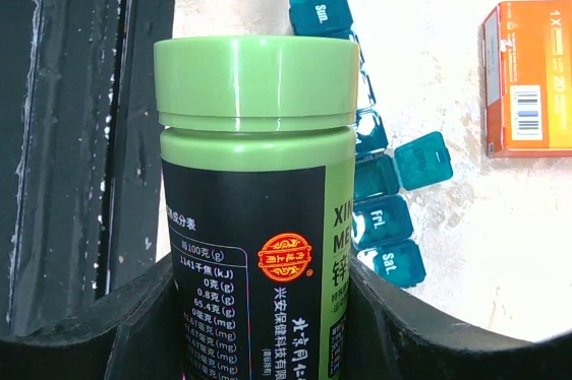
Operator: Work out how far the green pill bottle at (255,110) is from the camera's viewpoint. No need to be exact.
Robot: 8 centimetres
Operator: How much jaw opening does the green bottle cap at (251,83) require? No need to be exact.
Robot: 2 centimetres
Operator: I need the length of the green bottle cap at (251,83). No need to be exact.
Robot: 4 centimetres
Operator: Using depth, how far is the green pill bottle at (255,110) from the orange box at (534,39)? No need to be exact.
Robot: 26 centimetres
